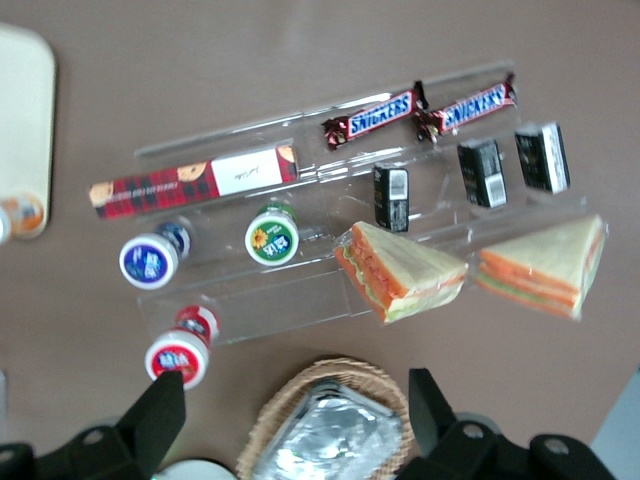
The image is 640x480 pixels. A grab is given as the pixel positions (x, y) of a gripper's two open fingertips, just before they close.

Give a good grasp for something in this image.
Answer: [[509, 168], [567, 151]]

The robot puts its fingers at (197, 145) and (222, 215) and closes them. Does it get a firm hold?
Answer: Yes

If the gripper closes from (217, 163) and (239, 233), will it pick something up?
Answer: No

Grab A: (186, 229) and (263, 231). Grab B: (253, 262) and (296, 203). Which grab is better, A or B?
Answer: B

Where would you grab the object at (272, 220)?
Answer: [[241, 223], [306, 242]]

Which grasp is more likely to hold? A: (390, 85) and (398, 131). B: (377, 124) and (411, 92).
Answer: A

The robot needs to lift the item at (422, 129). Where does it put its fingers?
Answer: [[395, 132], [405, 72]]

